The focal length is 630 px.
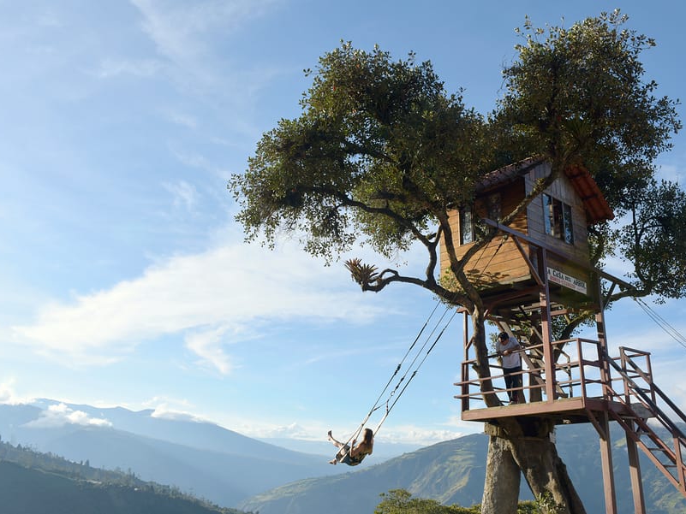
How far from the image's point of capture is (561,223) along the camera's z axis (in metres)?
24.8

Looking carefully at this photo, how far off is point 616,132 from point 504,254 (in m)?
6.13

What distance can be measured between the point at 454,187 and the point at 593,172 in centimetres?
1076

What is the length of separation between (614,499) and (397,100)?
14.4 metres

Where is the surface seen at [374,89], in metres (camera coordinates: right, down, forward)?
(1.10, -5.83, 21.93)

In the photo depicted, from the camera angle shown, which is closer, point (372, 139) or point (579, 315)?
point (372, 139)

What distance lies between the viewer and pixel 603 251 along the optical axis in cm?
3153

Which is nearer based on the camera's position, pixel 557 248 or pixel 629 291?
pixel 557 248

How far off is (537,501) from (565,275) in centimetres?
821

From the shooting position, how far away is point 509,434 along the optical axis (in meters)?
21.8

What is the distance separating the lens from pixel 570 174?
84.8ft

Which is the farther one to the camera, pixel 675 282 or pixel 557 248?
pixel 675 282

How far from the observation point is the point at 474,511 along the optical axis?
46885 mm

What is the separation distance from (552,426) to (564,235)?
7368 millimetres

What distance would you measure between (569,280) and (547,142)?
528 cm

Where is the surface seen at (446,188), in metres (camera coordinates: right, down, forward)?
(3.46, -2.29, 21.06)

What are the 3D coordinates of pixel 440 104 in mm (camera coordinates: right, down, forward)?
(3257, -5084, 21034)

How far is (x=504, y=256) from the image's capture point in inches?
915

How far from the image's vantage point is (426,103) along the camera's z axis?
21.1 meters

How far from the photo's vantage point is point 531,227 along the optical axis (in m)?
22.8

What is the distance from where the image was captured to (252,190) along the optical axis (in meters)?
23.2
